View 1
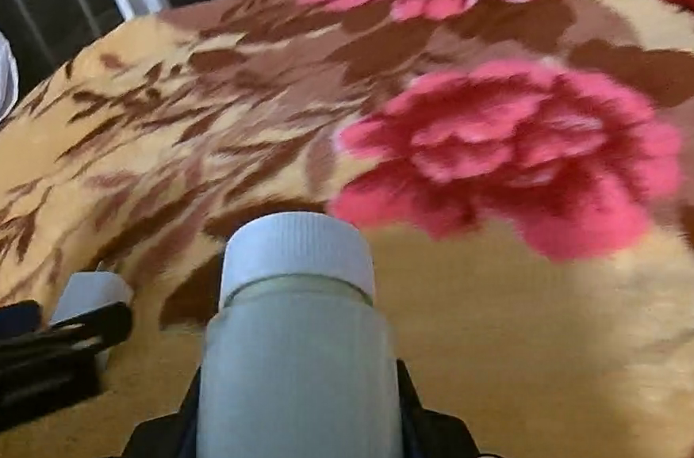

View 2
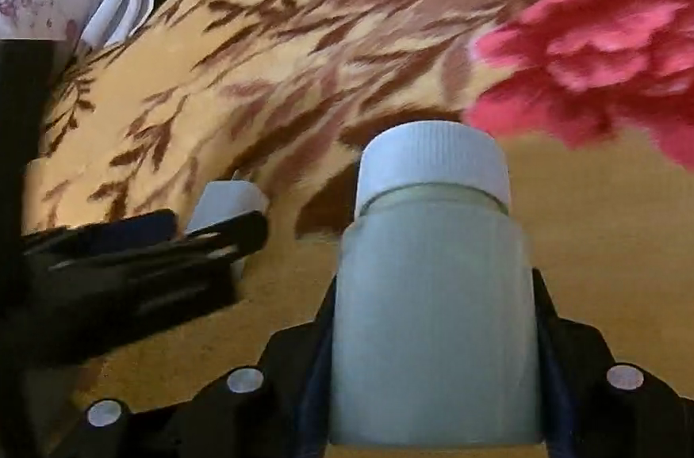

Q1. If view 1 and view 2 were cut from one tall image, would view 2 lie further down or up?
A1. Down

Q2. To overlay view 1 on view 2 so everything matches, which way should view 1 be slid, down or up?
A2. Up

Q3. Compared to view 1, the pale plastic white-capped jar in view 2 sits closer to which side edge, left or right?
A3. Right

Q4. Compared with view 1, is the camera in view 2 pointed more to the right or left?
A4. Left

